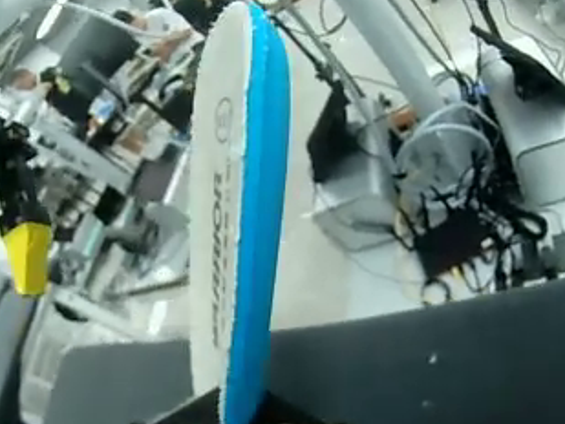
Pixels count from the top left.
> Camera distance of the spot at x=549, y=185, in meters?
around 0.772 m
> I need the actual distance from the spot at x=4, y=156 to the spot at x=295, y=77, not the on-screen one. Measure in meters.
around 2.414 m
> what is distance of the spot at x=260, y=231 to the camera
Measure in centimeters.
around 7.6 cm
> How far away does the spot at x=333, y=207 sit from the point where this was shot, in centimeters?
around 103.0 cm
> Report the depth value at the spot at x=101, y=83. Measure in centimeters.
around 194.7 cm
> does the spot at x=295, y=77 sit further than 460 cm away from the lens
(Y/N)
N
